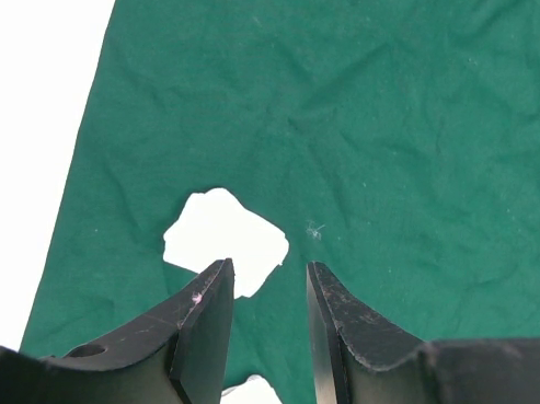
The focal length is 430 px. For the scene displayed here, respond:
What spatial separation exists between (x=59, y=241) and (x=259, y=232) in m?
0.12

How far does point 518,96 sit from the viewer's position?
0.30 m

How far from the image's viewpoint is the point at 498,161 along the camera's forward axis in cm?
30.6

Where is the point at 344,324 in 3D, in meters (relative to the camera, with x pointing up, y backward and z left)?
(-0.025, -0.087, -0.015)

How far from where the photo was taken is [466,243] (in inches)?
12.33

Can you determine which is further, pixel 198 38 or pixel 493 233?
pixel 493 233

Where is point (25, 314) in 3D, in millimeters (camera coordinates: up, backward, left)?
(-70, -267, 152)

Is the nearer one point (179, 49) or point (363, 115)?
point (179, 49)

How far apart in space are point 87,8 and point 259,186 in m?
0.14

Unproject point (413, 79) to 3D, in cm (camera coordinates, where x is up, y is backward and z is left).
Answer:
(8.1, -28.4, -9.5)

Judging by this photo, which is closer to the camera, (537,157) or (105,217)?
(105,217)

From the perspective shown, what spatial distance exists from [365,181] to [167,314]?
0.715ft

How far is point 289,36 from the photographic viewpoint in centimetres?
26.6

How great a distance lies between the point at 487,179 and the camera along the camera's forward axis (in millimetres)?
307

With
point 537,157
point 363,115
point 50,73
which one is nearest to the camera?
point 50,73

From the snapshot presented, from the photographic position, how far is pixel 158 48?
25.4cm

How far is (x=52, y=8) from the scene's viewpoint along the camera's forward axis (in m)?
0.24

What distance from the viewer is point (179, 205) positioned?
271 millimetres

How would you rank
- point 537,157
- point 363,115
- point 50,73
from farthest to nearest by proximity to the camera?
point 537,157, point 363,115, point 50,73

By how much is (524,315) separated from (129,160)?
321mm

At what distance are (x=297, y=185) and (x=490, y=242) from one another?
15.8cm

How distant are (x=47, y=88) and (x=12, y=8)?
0.142ft

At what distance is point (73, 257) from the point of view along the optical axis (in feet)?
0.87
